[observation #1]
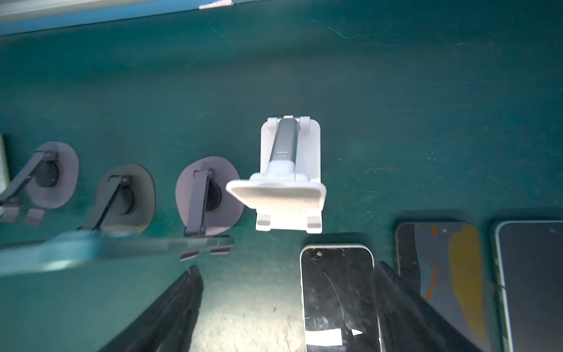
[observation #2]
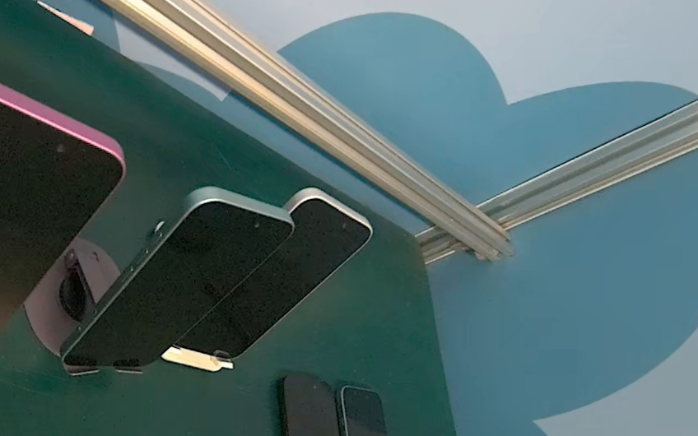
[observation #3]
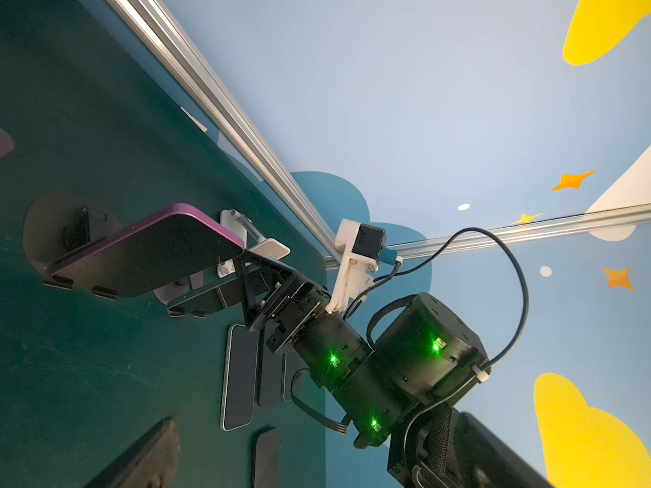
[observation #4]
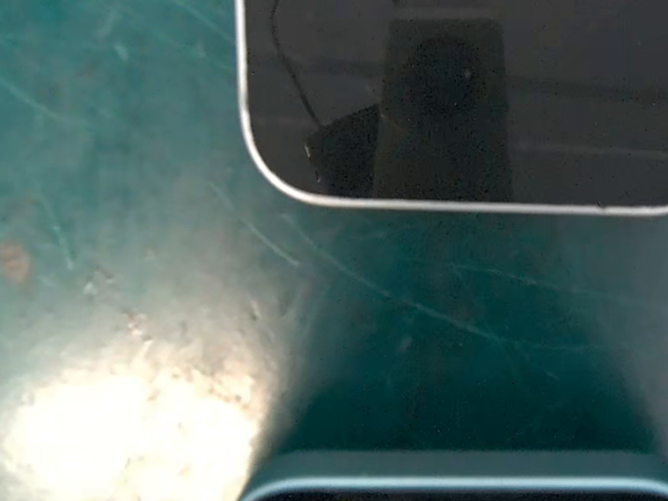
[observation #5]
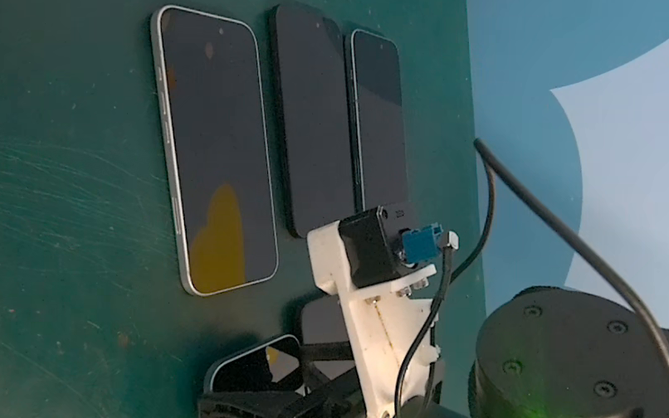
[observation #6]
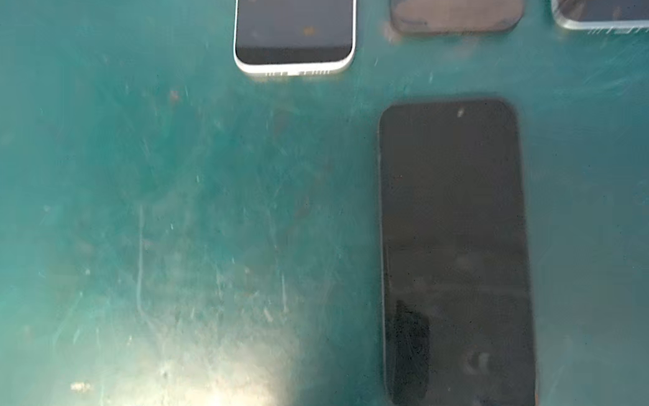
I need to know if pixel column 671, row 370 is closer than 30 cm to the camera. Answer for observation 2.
nope
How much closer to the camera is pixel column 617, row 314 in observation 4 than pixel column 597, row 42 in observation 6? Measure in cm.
14.0 cm
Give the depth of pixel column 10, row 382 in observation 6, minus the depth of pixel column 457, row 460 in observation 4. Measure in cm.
14.4 cm
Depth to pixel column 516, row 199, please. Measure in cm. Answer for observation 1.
18.7 cm
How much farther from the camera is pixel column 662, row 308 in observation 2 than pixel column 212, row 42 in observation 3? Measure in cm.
36.8 cm
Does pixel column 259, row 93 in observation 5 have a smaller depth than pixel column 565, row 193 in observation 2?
yep
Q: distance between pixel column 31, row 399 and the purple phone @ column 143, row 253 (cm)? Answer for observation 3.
14.5 cm
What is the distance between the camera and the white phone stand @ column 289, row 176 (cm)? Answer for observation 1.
13.5 cm
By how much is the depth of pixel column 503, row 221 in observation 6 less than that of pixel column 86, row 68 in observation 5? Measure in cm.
5.5 cm
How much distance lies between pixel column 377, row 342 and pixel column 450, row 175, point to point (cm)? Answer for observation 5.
36.3 cm
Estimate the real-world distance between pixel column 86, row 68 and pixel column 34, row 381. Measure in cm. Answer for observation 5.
13.5 cm
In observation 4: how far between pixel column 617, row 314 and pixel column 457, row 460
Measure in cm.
3.4 cm
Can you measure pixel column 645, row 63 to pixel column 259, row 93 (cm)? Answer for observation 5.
44.3 cm
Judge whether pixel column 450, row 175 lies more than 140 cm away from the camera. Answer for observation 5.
nope
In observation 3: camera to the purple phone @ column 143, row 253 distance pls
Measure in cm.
19.9 cm
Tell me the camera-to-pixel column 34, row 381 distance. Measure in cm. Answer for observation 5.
23.9 cm
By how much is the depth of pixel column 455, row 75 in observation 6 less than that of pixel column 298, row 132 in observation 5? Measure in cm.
14.5 cm
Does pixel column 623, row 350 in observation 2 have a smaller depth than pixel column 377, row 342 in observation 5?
nope
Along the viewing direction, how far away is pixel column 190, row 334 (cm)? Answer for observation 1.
8.8 cm
